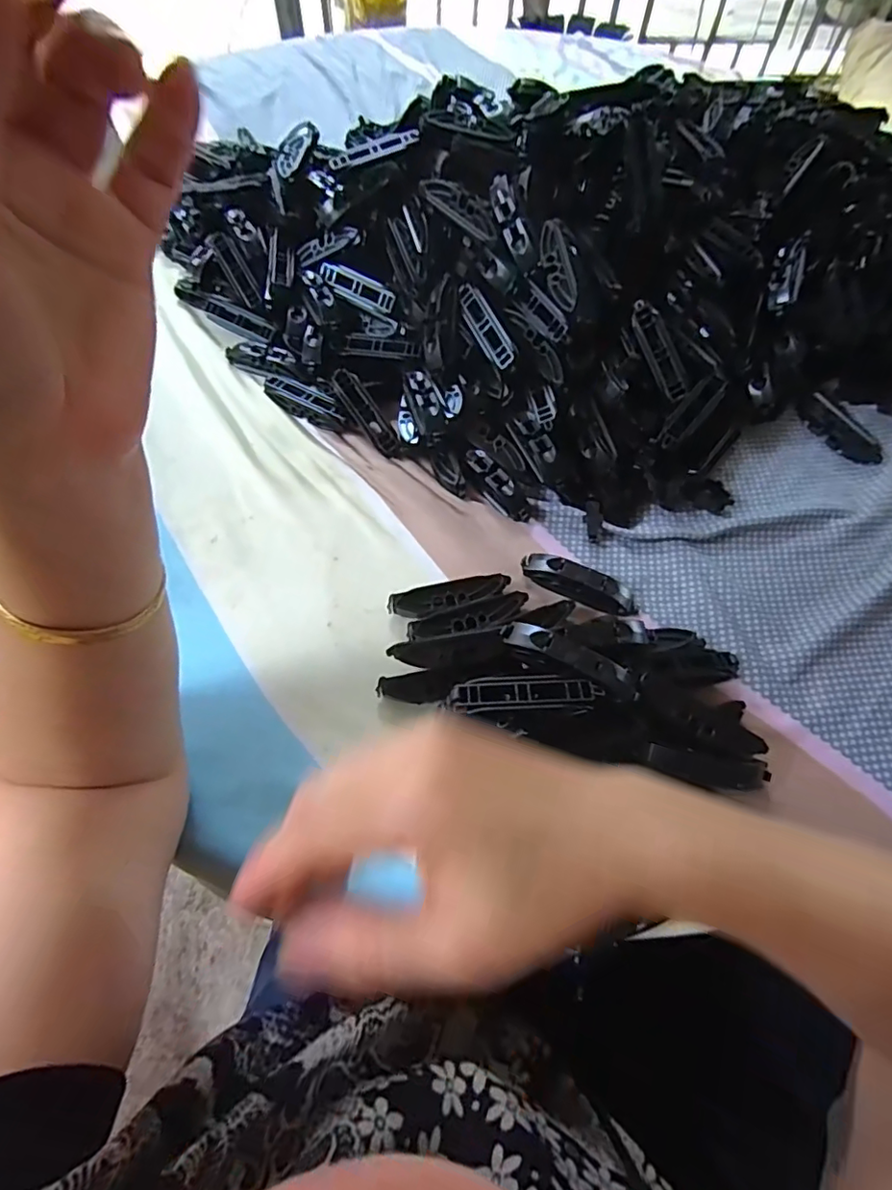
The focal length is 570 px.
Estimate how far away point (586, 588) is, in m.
0.378
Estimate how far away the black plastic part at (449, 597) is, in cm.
37.7
